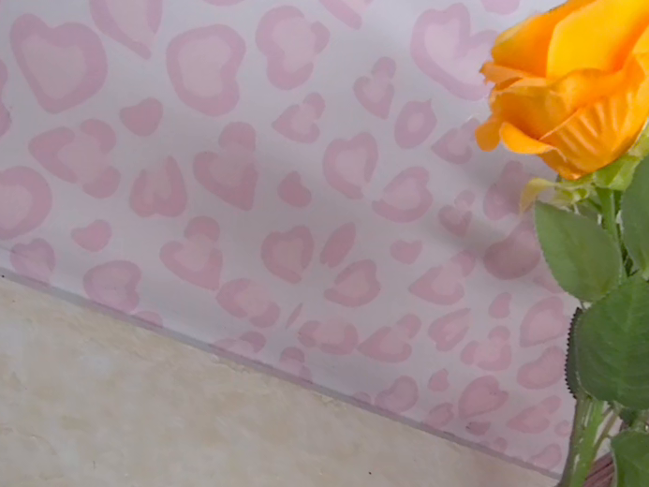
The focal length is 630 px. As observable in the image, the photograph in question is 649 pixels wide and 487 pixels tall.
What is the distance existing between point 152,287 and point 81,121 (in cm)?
16.9

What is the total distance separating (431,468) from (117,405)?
0.384 m

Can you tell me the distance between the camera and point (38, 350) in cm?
55.2

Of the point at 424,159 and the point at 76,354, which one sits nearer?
the point at 76,354

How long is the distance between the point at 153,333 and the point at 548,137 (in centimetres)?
51.2

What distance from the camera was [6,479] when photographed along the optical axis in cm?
43.6

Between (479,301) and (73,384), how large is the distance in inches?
18.21

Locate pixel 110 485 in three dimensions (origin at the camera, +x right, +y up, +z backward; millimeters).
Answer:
(-168, -181, -480)

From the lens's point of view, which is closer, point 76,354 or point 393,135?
point 76,354

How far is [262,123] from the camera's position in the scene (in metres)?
0.614

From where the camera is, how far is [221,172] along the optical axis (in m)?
0.630

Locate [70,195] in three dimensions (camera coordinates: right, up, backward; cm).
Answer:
(-23.6, 3.6, -61.2)

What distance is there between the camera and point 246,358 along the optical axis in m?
0.734

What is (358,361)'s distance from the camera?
0.770 meters

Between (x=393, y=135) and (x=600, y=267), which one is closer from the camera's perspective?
(x=600, y=267)

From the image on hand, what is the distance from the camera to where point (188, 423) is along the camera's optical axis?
1.890ft

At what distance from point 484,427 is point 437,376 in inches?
5.18

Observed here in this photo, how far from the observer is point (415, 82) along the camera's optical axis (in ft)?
2.045

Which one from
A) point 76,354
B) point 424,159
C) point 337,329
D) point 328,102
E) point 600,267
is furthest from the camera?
point 337,329

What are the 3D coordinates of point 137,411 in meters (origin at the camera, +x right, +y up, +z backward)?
(-0.167, -0.144, -0.553)

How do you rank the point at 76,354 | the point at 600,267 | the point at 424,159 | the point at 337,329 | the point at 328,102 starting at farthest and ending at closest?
the point at 337,329 > the point at 424,159 > the point at 328,102 > the point at 76,354 > the point at 600,267

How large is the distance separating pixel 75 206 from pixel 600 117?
52.1 centimetres

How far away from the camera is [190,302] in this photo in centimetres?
68.9
